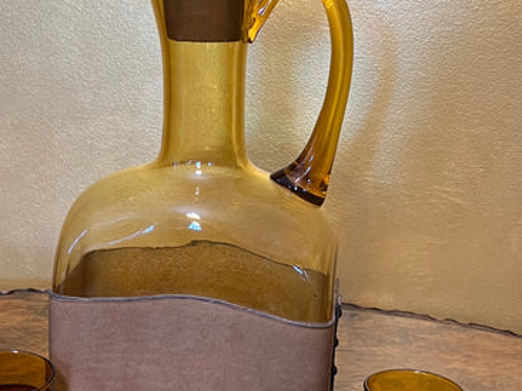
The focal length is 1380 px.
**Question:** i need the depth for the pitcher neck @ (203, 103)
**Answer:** around 69.7cm

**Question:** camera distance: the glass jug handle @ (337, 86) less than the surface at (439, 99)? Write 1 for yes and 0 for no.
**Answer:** 1

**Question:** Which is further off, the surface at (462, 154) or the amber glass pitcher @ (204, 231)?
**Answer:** the surface at (462, 154)

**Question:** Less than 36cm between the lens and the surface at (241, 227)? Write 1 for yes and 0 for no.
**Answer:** 0

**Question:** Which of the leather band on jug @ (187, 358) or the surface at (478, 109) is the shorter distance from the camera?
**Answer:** the leather band on jug @ (187, 358)

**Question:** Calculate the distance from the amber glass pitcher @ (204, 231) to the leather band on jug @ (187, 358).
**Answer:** around 6.4cm

